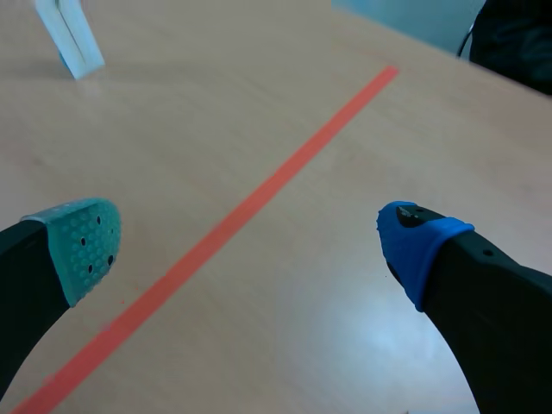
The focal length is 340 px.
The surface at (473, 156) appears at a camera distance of 40.8 cm.
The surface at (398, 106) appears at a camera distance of 44.8 cm.
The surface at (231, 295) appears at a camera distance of 30.5 cm.
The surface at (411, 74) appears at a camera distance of 48.5 cm.
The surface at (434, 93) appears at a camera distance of 46.5 cm.
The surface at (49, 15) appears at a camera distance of 37.4 cm.
